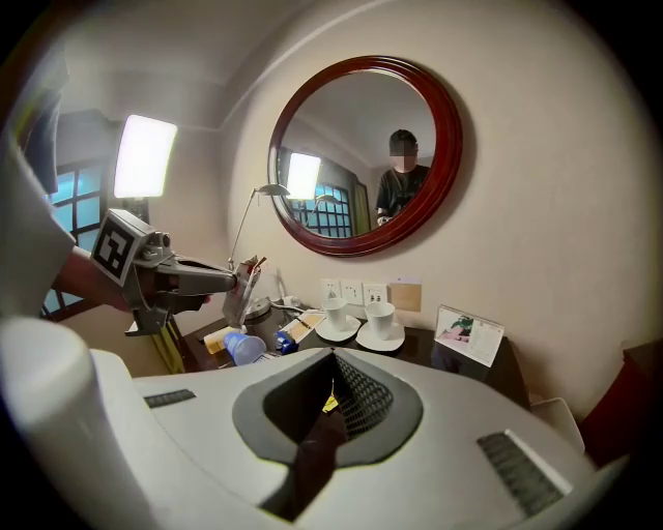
How far is point 299,261 from me, looking through this camera?
68.6 cm
Find out if point 209,206 is farther than 170 cm from the camera
(Y/N)
N
how far away is point 371,316 from point 299,261
40.5 cm
Compare the depth of point 457,164 and point 233,308. Which is farther?
point 457,164
If you stretched a string from point 346,180 straight to point 457,164, how long would it be?
32.4 cm
is point 346,180 further away than 100 cm from cam
(Y/N)
N
Camera-to-point 371,316 range?
41.1 cm
Checking: how far is point 209,206 from point 233,308?
127.6 cm
